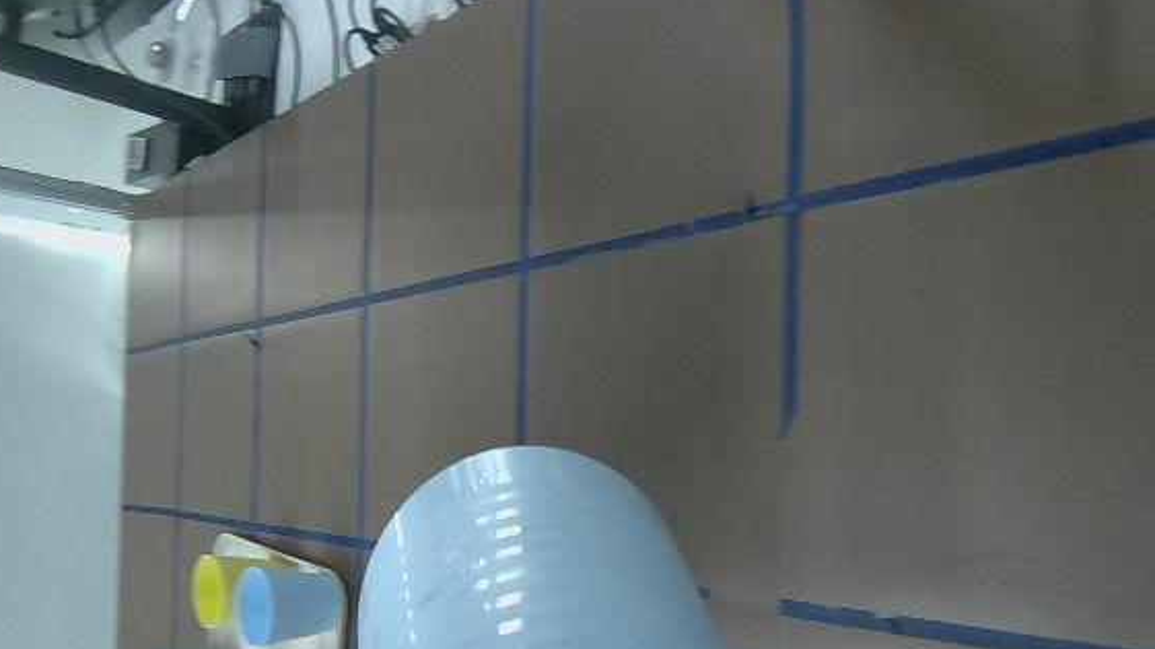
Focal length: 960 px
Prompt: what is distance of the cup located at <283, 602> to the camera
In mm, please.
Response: Around 901 millimeters

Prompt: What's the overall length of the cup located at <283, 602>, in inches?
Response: Around 4.0 inches

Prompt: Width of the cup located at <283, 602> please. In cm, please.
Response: Around 6.2 centimeters

